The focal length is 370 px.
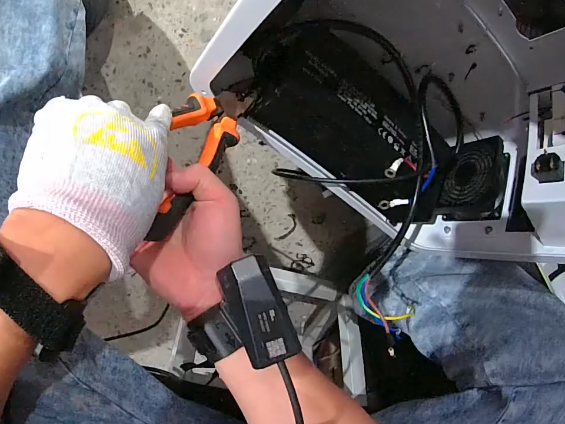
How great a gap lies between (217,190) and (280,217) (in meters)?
0.334

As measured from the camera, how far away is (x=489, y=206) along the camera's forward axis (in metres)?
0.382

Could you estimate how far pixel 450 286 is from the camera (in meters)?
0.388

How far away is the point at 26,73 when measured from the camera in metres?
0.236

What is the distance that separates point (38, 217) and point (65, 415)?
16.7cm

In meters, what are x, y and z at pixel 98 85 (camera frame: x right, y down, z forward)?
(-0.248, -0.177, 0.435)

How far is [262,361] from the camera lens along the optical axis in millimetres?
209

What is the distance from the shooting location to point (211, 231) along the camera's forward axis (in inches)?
9.86

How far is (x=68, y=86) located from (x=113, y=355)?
0.871 ft

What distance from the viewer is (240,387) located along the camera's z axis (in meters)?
0.242

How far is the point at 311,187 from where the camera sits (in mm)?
552

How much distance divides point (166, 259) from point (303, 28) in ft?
0.818

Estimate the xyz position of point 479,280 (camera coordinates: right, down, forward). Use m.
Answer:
(0.231, 0.078, 0.372)

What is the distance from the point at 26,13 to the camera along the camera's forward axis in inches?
9.44

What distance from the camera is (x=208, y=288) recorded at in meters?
0.245

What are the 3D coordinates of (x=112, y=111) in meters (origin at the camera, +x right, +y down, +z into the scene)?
(-0.092, -0.056, 0.179)
